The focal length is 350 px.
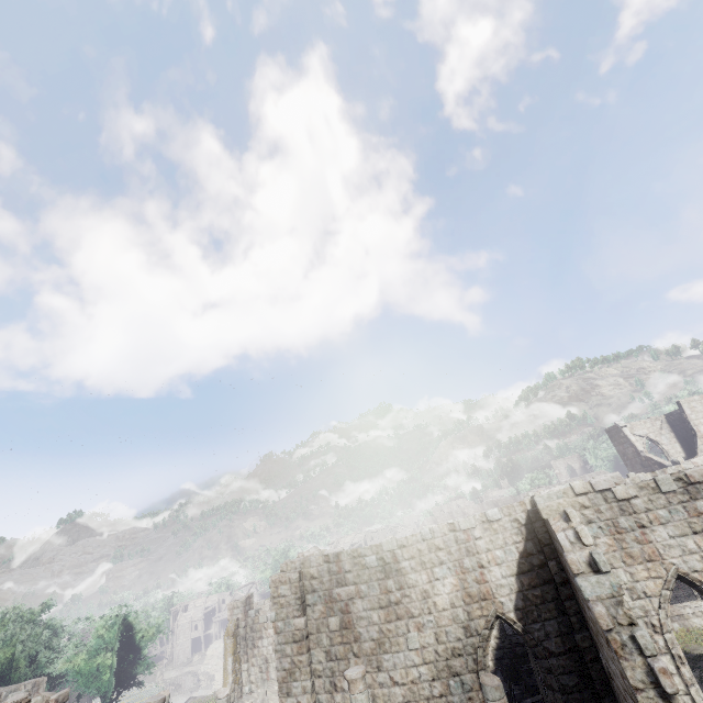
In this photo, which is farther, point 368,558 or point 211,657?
point 211,657

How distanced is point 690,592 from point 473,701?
61.5 feet

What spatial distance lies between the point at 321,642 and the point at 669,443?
33182 mm

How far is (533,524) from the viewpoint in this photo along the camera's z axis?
37.9 ft

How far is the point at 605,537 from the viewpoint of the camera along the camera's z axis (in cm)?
1097

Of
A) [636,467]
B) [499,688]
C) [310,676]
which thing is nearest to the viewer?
[499,688]

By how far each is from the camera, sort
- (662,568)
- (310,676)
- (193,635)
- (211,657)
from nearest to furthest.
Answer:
(662,568) → (310,676) → (211,657) → (193,635)

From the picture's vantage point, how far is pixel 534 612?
35.8 ft

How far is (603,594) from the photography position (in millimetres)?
7105

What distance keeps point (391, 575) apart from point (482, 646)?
337 centimetres

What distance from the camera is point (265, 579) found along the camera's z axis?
220 feet

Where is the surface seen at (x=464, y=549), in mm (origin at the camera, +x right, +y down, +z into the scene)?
(3921, 6905, 12242)

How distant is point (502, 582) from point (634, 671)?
216 inches

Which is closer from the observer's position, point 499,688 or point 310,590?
point 499,688

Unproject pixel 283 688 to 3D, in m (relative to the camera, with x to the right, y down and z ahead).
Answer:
(-2.35, 11.73, 12.24)

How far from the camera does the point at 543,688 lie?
10.7 metres

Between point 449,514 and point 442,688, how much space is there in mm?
50025

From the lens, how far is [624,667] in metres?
6.38

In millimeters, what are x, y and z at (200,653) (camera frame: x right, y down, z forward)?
(-29568, 59028, 68812)

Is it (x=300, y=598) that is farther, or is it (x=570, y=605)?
(x=300, y=598)

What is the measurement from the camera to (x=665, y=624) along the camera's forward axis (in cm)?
975

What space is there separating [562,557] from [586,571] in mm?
2262

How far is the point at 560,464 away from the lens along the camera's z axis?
7769 cm
